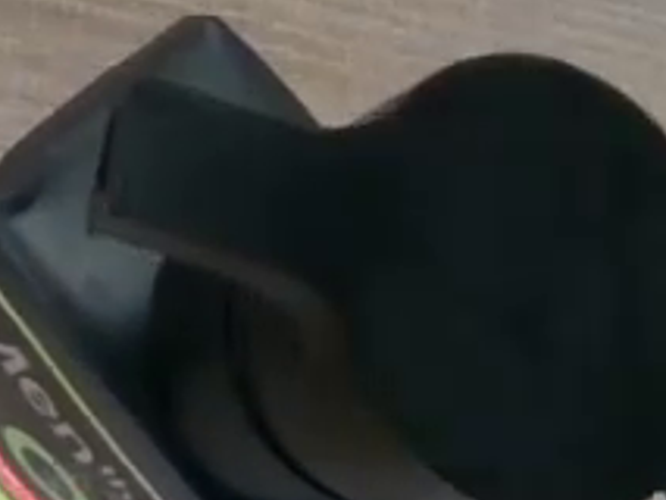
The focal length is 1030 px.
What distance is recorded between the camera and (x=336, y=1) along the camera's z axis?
0.786 ft

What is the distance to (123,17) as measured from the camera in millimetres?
210

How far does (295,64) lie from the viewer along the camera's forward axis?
229 mm

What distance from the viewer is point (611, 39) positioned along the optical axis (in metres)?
0.29

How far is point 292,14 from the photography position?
0.23m
